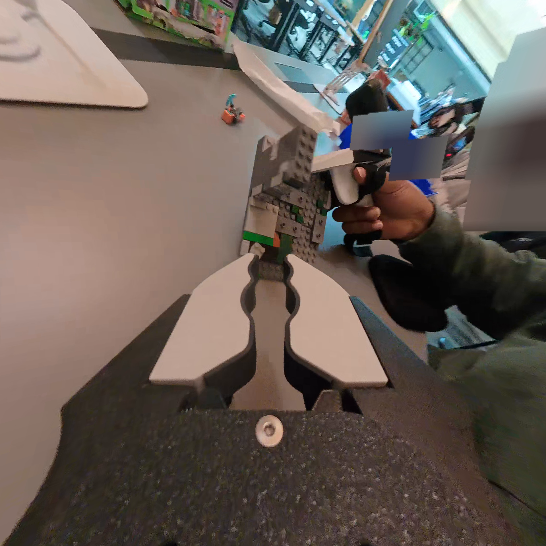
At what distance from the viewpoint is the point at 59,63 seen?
21.3 cm

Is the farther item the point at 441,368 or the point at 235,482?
the point at 441,368

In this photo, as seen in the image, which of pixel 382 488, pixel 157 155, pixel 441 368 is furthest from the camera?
pixel 441 368

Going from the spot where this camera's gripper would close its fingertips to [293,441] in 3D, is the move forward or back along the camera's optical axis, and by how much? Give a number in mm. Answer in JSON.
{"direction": "back", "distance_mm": 96}

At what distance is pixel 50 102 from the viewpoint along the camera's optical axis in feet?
0.636

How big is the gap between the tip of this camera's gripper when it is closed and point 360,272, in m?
0.249

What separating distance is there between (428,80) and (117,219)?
679.7 cm

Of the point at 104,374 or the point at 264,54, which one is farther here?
the point at 264,54

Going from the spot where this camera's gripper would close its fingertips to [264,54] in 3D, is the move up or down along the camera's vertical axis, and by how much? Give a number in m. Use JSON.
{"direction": "up", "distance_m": 0.710}

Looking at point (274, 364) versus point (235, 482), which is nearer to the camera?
point (235, 482)

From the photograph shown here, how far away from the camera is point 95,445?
49 millimetres

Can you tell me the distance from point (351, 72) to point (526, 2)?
6.064 metres

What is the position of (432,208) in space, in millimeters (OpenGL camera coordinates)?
(207, 84, -297)

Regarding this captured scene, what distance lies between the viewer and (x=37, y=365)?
11.9 cm

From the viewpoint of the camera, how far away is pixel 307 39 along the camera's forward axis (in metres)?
3.750

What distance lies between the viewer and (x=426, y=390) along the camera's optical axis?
6.2 centimetres

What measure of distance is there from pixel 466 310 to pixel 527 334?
9.6 cm

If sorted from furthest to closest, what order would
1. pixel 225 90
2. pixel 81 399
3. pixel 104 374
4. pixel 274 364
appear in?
pixel 225 90, pixel 274 364, pixel 81 399, pixel 104 374

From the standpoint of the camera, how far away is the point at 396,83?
3.469 metres

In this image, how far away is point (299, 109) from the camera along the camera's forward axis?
0.460m

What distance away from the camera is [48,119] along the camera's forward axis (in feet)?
0.611

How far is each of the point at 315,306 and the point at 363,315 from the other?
1.8 centimetres

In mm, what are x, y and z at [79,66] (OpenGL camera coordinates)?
(-191, 204, -226)

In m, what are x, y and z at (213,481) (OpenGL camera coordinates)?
(-0.011, -0.038, -0.042)

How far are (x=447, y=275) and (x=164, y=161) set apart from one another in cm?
40.5

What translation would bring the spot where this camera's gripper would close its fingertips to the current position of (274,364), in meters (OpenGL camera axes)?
(0.003, -0.087, -0.053)

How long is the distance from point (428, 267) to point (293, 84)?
2.624 feet
